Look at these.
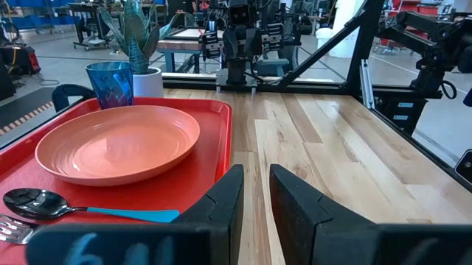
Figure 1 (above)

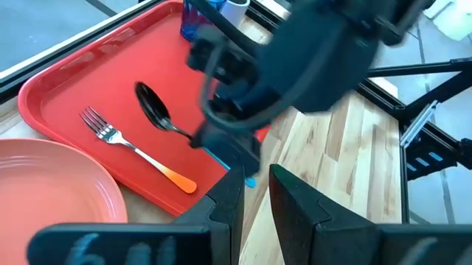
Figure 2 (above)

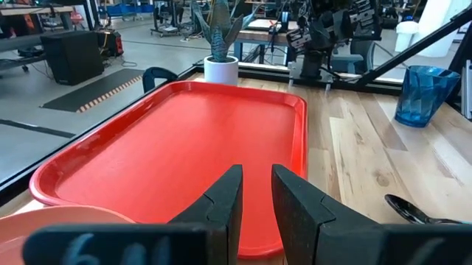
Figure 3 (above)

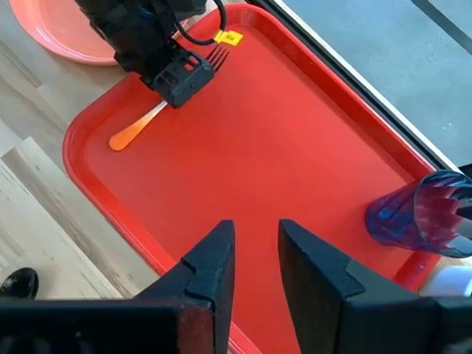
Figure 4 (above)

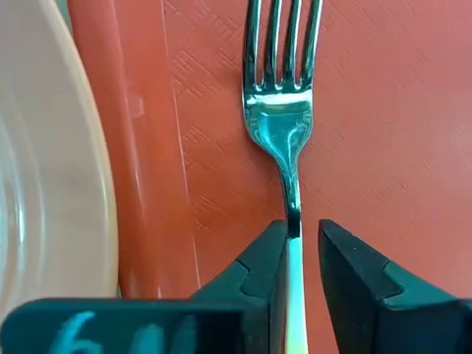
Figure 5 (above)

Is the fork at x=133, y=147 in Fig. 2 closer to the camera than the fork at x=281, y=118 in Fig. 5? No.
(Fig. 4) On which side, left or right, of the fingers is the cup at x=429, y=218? right
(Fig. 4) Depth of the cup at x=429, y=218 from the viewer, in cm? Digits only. 38.4
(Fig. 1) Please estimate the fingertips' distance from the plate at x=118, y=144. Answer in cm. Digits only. 40.3
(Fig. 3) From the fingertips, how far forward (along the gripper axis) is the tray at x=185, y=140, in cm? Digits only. 30.6
